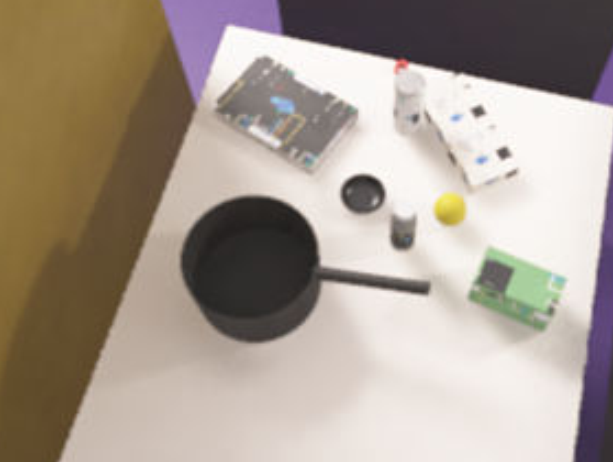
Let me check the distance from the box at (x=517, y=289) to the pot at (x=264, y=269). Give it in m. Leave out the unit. 0.40
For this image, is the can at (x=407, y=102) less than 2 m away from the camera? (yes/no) yes
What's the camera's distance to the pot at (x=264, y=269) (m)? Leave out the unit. 1.41
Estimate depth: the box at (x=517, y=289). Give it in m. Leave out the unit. 1.28
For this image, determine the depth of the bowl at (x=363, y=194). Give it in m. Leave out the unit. 1.45
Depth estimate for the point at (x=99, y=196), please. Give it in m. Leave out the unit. 1.56
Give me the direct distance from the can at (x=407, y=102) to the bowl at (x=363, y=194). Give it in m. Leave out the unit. 0.17
